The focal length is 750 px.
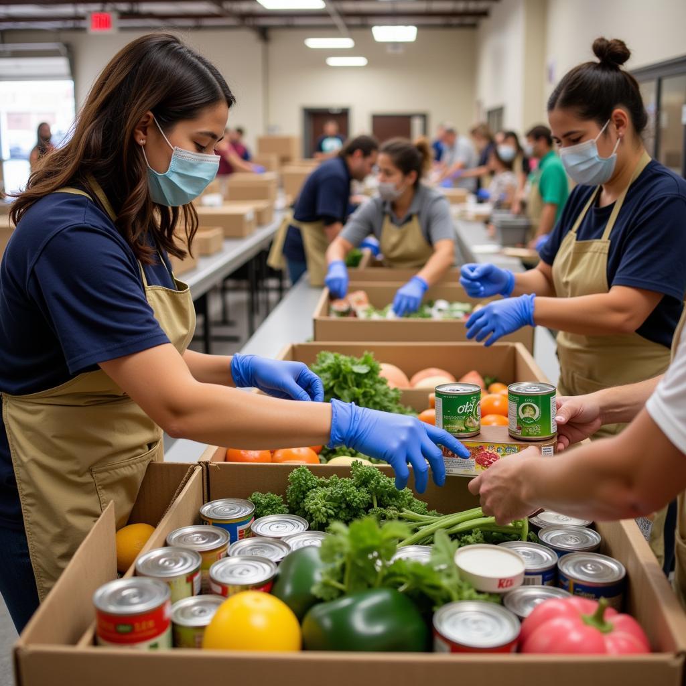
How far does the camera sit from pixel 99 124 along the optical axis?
1510mm

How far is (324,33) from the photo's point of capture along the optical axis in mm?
19000

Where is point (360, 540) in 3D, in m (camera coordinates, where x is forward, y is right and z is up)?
(1.13, 0.03, -0.30)

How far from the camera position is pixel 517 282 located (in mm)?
2893

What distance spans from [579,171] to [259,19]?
17589 mm

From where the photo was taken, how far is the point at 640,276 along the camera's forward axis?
2.14 m

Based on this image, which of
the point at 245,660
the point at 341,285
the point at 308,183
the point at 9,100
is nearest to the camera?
the point at 245,660

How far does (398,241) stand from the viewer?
4.26m

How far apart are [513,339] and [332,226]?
2.18 metres

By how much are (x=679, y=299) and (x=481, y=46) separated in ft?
56.3

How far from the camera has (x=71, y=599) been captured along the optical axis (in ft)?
3.83

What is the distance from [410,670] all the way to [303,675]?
0.47 ft

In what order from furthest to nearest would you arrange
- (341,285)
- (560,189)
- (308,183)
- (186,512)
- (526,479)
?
1. (560,189)
2. (308,183)
3. (341,285)
4. (186,512)
5. (526,479)

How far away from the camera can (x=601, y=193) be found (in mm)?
2502

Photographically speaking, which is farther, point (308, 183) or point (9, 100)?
point (9, 100)

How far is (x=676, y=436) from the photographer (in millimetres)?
978

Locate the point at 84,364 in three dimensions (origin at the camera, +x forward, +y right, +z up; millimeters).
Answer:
(1315, -451, -37)

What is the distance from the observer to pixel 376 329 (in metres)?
3.22

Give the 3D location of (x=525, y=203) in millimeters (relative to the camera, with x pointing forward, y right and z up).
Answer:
(8664, 2096, 1596)

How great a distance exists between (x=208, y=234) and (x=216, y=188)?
2961 millimetres

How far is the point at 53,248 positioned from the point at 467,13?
17287 millimetres

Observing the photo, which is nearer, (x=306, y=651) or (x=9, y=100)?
(x=306, y=651)

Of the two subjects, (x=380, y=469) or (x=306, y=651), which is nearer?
(x=306, y=651)
